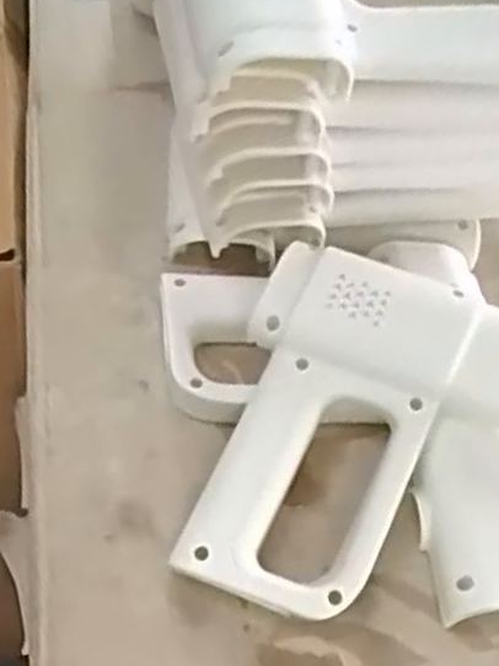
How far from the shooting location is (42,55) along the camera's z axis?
0.626m

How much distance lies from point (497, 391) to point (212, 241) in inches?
6.72

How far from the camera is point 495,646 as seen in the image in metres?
0.422

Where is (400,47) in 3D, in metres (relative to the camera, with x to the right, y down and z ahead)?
(0.068, -0.129, 0.406)

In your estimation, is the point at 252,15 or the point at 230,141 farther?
the point at 230,141

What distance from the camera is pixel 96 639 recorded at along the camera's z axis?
41.4 cm

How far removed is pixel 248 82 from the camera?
0.403 meters

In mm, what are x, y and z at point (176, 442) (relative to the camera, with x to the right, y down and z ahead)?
(-38, 56, 467)

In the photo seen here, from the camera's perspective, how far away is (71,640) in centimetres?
41.3

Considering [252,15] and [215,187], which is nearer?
[252,15]

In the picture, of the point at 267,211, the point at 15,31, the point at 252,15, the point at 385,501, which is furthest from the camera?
the point at 15,31

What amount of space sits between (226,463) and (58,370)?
11.3 centimetres

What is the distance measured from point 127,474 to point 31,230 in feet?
0.560

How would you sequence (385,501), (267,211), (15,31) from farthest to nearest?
(15,31) → (267,211) → (385,501)

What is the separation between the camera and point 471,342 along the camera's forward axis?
43.5cm

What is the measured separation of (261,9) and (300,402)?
182mm

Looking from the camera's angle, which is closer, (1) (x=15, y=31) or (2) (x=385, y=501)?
(2) (x=385, y=501)

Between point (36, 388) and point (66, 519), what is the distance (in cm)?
7.4

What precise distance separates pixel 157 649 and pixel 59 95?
36.9 cm

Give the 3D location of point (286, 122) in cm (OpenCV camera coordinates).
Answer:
(1.8, -10.2, 43.7)

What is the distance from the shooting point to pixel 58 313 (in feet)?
1.665

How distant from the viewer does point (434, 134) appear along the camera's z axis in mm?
451

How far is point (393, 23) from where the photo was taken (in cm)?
41.1
